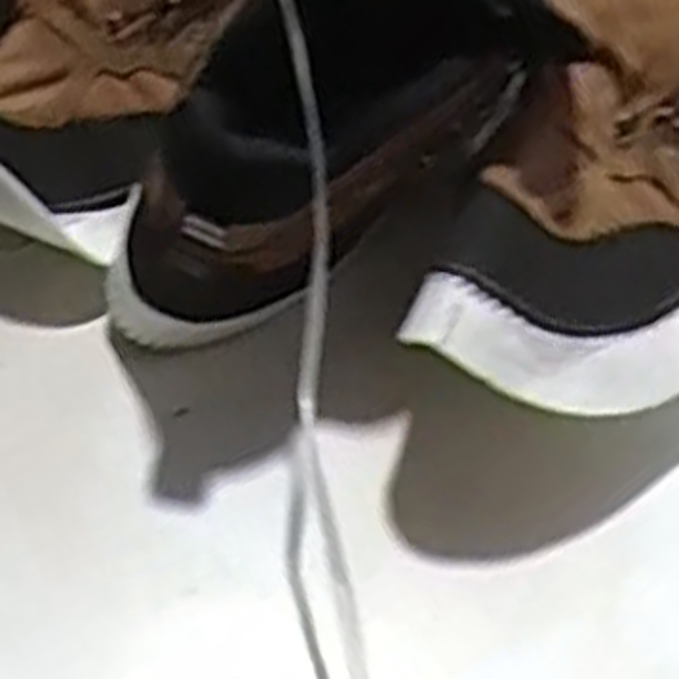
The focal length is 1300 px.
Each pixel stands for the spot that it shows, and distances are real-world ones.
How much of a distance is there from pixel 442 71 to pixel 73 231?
0.542ft

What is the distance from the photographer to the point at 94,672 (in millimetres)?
398

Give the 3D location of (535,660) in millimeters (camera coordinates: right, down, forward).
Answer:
(60, 100, 410)

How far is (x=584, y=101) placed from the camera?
0.458m

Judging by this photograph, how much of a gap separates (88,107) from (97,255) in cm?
5.9

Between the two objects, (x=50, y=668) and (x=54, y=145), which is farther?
(x=54, y=145)

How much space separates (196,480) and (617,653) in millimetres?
148

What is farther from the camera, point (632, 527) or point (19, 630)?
point (632, 527)

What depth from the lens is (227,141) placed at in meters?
0.404

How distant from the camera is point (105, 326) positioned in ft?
1.625

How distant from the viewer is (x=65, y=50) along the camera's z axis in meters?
0.498

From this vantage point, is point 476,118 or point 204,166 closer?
point 204,166

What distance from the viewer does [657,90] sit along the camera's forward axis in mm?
474

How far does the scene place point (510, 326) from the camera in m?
0.410

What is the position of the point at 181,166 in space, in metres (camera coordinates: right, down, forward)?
(-0.051, -0.056, 0.415)

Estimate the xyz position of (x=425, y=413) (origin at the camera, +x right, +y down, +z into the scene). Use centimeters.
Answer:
(3.1, 2.7, 47.1)

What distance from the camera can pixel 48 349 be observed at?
483 millimetres

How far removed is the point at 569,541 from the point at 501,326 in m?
0.085

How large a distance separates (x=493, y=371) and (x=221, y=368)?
0.390 ft

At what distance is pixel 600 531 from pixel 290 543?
10.6 centimetres

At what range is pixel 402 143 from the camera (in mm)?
422
